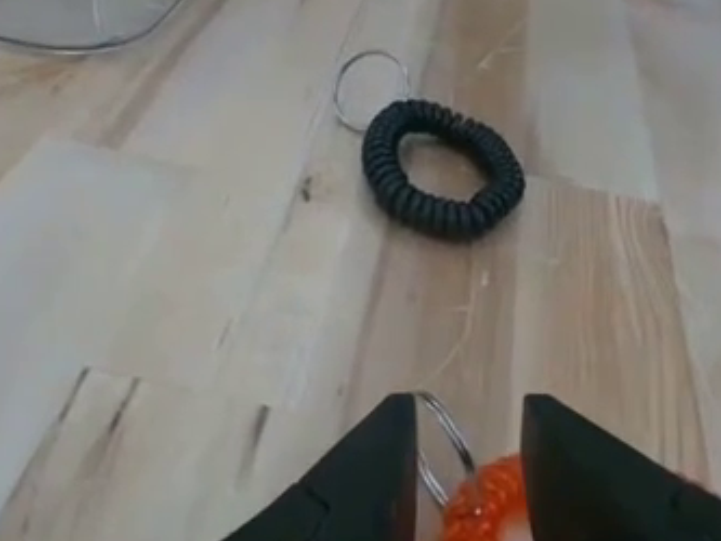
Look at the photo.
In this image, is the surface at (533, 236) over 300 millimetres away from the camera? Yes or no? no
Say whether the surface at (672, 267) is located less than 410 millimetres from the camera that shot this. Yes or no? yes
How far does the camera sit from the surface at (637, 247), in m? The surface at (637, 247) sits about 0.190 metres away.
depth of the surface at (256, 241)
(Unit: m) I'd say 0.176 metres.
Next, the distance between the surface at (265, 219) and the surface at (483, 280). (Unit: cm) I'd say 5.7 centimetres.
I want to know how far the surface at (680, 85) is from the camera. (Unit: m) I'd say 0.262 metres.
